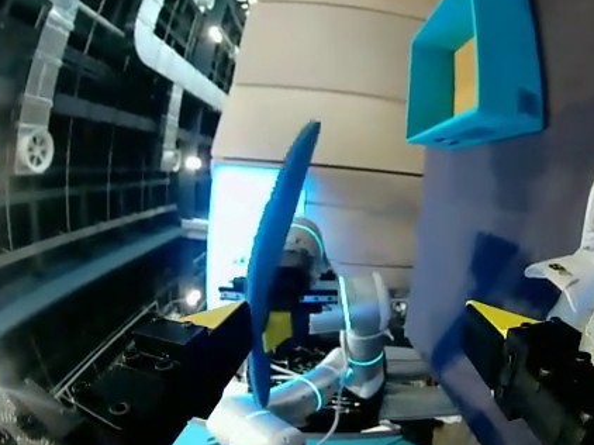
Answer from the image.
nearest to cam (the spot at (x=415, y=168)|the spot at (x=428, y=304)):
spot at (x=428, y=304)
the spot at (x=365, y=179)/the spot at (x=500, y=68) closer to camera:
spot at (x=500, y=68)
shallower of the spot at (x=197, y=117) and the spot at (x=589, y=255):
spot at (x=589, y=255)
